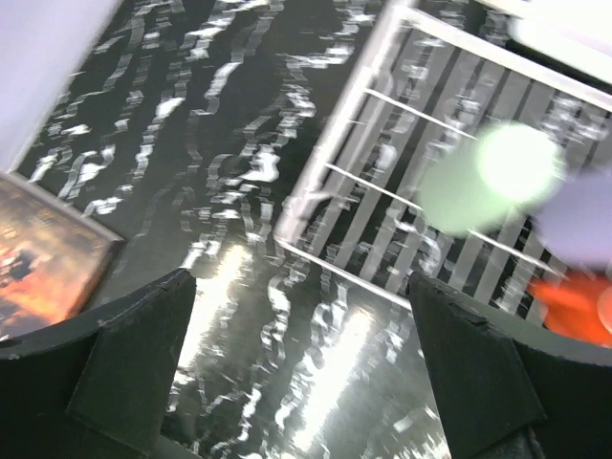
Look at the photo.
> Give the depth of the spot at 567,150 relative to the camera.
39.9cm
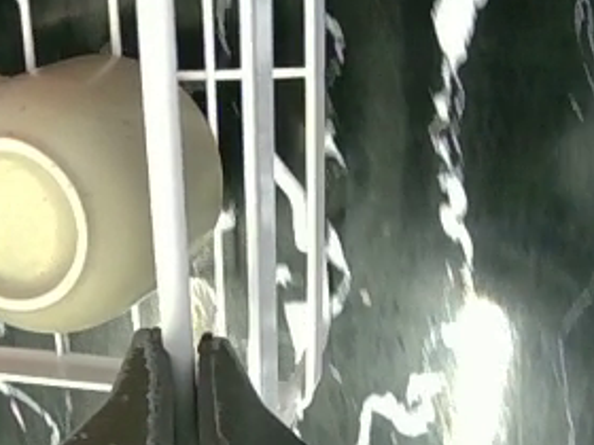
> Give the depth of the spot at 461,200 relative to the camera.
25.5cm
